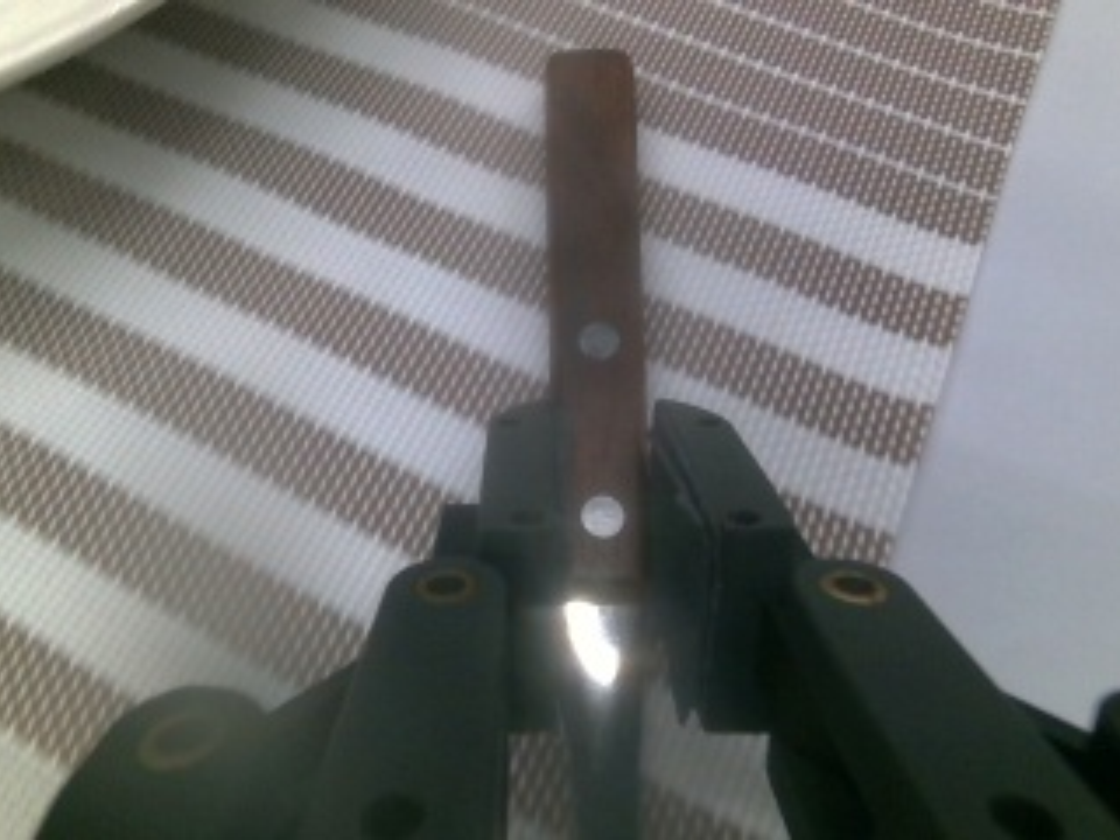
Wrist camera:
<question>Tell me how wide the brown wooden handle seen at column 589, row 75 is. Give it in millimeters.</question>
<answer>11 mm.</answer>
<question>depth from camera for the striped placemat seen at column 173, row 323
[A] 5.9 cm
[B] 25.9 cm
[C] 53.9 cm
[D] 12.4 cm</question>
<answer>[D]</answer>
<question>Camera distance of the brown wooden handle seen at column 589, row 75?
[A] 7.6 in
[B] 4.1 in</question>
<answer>[B]</answer>
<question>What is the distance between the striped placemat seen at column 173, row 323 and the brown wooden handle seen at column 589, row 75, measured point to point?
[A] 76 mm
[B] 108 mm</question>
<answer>[A]</answer>
